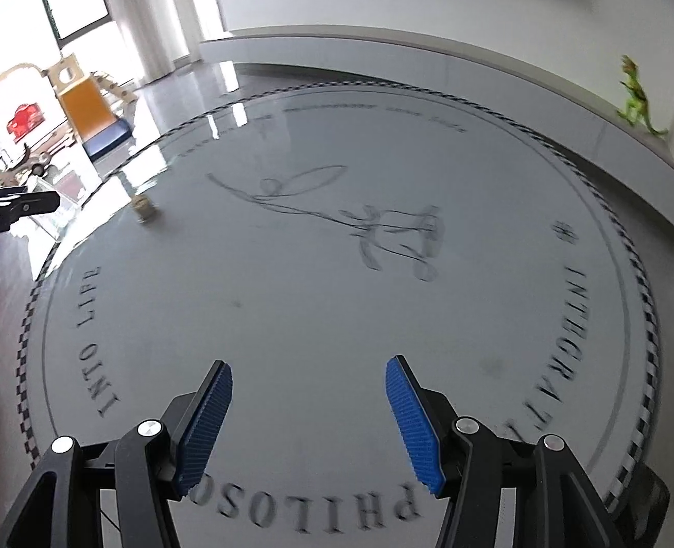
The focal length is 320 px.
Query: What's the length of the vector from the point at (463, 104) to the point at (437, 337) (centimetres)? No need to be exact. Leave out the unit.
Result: 46
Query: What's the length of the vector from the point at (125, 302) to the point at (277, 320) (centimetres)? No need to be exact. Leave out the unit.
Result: 16
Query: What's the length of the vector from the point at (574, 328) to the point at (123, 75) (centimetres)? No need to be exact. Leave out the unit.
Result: 403
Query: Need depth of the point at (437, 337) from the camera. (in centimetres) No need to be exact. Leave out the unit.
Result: 23
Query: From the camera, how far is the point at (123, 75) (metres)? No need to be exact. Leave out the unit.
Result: 2.38
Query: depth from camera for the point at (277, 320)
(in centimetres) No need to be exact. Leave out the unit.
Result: 24
